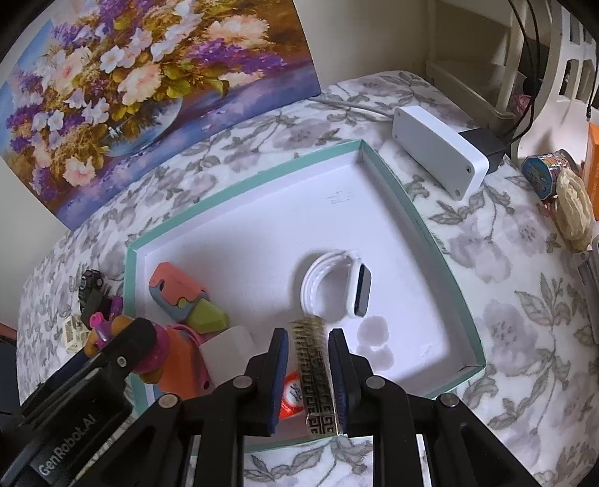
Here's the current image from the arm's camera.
**Question:** Is the white power brick located at (437, 160) less than 13 cm out from the lens?
A. No
B. Yes
**Answer:** A

**Question:** Along the viewing direction, how far away is the spot at (476, 106)?
A. 29 cm
B. 18 cm
**Answer:** A

**Question:** For my depth test, please say which of the gold-and-black patterned bar located at (314, 373) and the spot at (407, 452) is the farther object.
A. the gold-and-black patterned bar located at (314, 373)
B. the spot at (407, 452)
**Answer:** A

